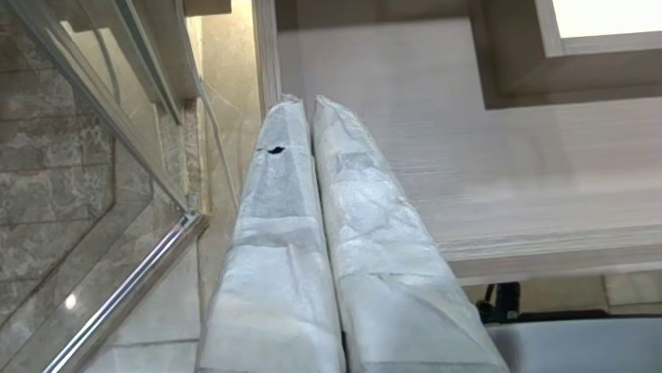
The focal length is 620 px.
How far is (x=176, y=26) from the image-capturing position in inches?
25.68

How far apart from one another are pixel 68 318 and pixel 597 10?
755 mm

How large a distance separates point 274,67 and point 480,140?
270mm

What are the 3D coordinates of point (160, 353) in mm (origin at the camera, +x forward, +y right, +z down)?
(814, -231, 223)

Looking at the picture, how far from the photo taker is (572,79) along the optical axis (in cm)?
68.0

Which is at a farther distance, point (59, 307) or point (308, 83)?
point (59, 307)

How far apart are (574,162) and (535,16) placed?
0.616ft

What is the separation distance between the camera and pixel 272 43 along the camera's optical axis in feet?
1.78

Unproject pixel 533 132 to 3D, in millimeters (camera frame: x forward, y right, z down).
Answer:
(703, 216, -60)

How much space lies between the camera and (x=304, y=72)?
67.2cm

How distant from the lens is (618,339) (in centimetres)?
67.4

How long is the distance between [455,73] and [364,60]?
10.1 centimetres

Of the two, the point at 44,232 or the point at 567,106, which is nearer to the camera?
the point at 567,106

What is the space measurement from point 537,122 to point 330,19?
25.3cm

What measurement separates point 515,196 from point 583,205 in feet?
0.24

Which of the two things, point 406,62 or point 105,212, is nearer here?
point 406,62

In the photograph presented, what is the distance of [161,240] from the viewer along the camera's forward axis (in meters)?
0.82

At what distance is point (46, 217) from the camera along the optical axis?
0.81m

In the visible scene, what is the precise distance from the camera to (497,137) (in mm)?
694

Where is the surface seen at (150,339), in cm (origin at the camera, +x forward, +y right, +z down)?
(81.7, -24.5, 20.6)

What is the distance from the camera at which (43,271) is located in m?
0.80
